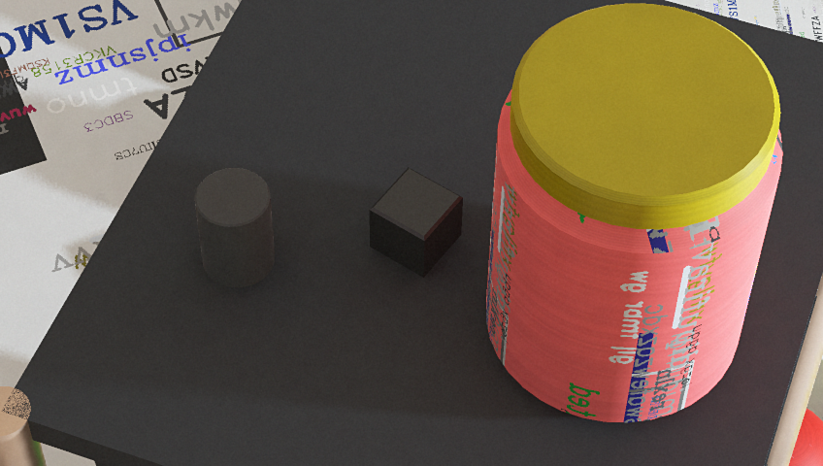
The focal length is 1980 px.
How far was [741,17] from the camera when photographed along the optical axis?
137.1cm

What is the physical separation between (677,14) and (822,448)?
53.8cm

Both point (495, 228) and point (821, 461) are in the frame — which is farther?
point (821, 461)

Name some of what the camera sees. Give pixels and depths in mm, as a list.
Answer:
- jar (630, 210): 566 mm

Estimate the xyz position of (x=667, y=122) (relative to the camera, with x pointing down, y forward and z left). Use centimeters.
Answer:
(-3.2, 57.9, -7.5)

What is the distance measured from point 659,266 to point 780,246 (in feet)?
0.438

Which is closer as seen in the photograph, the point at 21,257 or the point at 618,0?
the point at 618,0

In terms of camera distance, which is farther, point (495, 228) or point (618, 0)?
point (618, 0)

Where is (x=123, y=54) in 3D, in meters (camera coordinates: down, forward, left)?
(-0.121, 1.346, 0.195)

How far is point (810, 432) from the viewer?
3.581 ft

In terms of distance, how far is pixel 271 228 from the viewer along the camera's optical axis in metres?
0.678

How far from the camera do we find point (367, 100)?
2.430ft

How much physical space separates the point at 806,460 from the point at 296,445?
1.655 ft

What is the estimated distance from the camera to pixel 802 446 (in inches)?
42.72

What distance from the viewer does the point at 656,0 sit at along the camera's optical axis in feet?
2.537

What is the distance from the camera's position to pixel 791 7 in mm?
1378

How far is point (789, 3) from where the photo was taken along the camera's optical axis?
4.528 feet

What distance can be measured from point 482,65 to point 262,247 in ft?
0.421
